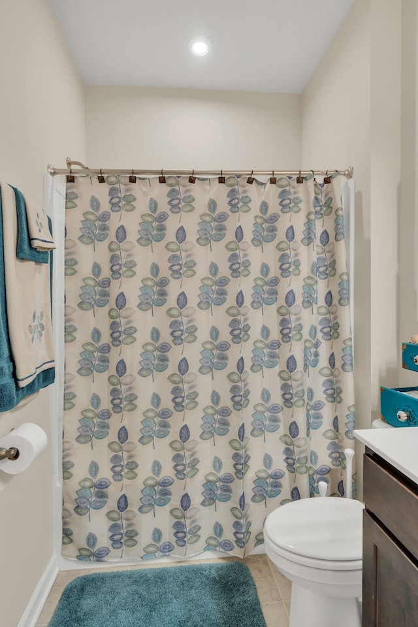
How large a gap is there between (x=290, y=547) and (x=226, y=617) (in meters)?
0.57

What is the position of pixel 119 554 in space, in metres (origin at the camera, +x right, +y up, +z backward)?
(-0.44, -1.19, -1.85)

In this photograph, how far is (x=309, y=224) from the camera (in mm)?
1879

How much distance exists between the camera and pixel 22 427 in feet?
4.08

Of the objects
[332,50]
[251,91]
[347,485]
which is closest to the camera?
[347,485]

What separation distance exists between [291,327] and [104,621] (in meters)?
1.49

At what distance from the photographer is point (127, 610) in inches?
62.9

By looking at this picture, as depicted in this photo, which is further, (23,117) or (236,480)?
(236,480)

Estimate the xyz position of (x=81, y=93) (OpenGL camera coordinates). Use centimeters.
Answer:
(-81, 141, -240)

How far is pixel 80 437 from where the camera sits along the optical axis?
1800 millimetres

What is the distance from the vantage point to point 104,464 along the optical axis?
1.82m

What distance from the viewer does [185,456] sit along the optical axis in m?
1.85

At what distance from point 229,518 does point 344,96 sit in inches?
88.5

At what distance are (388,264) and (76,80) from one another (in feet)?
6.88

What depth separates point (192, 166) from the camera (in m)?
2.56

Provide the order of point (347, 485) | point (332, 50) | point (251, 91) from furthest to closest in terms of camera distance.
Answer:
point (251, 91) → point (332, 50) → point (347, 485)

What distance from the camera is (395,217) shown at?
1.73m

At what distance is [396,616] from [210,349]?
118 centimetres

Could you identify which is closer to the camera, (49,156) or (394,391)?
(394,391)

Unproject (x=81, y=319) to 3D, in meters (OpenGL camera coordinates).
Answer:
(-0.60, -0.03, -1.79)

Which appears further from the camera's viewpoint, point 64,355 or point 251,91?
point 251,91

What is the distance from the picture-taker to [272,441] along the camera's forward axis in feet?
6.21

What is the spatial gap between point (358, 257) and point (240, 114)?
142 cm
